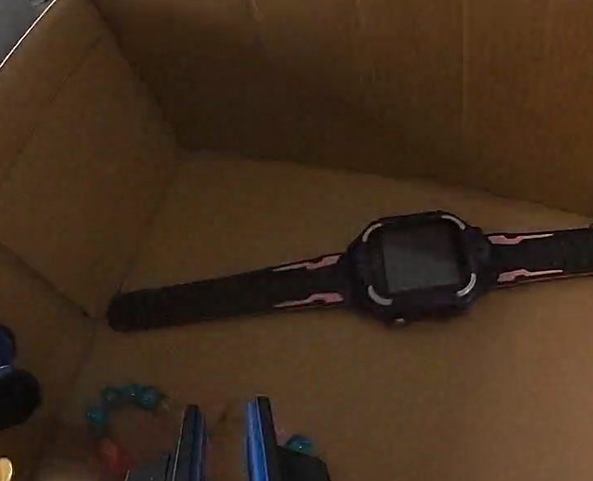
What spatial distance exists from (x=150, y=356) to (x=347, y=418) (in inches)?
3.39

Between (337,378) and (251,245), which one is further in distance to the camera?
(251,245)

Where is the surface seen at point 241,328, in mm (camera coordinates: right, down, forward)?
(-22, 35, 199)

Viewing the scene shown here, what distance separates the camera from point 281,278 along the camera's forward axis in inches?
7.95

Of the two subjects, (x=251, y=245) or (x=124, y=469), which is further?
(x=251, y=245)

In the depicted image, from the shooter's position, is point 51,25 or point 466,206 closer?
point 51,25

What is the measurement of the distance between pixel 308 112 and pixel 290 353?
0.10 metres

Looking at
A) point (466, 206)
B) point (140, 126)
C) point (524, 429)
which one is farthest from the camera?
point (140, 126)

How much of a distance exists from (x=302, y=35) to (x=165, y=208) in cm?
11.1

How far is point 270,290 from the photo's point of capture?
200mm

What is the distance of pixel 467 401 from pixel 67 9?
0.700ft

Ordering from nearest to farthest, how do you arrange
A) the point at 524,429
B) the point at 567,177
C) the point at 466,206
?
the point at 524,429 < the point at 567,177 < the point at 466,206

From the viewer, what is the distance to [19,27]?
1195 mm

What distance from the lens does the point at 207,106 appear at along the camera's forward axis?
8.81 inches

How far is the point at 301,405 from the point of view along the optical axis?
0.18m

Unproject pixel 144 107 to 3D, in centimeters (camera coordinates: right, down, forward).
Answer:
(-7.0, -6.5, 22.8)

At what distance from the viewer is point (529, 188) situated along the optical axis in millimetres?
194

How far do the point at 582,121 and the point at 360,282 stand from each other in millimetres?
105

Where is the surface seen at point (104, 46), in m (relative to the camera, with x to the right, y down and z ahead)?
(-0.080, -0.087, 0.198)

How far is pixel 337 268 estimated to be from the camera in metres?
0.20

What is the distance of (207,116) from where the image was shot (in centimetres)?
22.9

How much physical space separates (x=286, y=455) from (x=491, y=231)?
138 millimetres

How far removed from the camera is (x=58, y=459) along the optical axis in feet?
0.60
